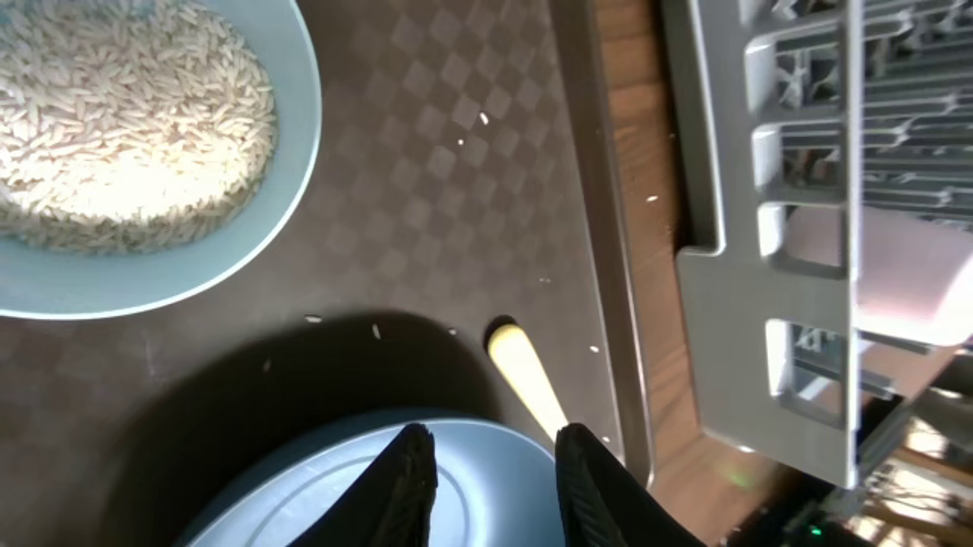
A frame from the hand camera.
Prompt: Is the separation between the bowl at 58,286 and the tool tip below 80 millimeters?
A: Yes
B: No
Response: B

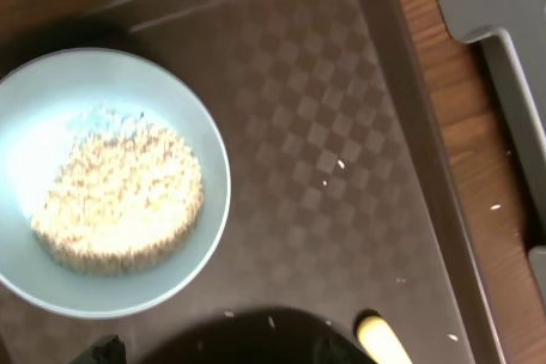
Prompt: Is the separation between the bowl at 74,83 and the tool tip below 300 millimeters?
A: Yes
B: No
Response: A

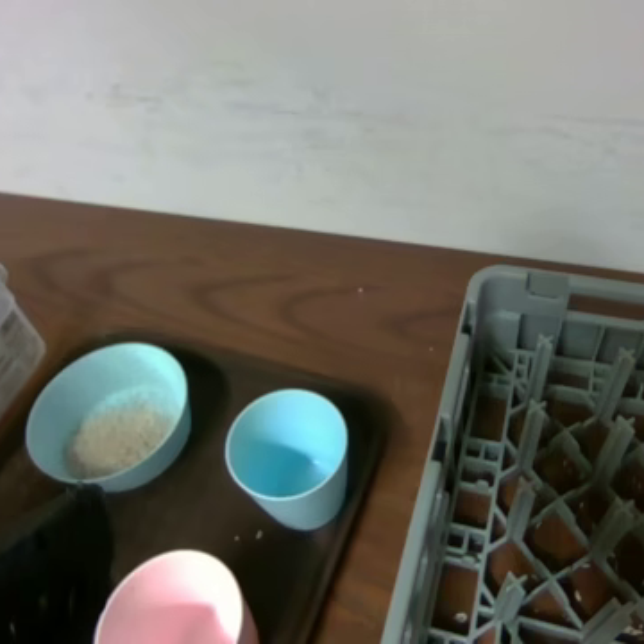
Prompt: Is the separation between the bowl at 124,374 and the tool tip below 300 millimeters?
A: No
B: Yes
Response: A

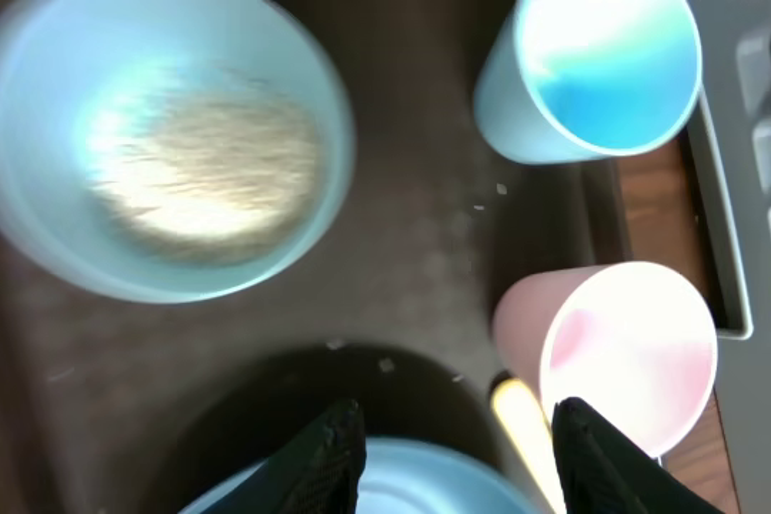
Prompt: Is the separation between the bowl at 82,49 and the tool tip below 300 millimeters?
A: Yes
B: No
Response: A

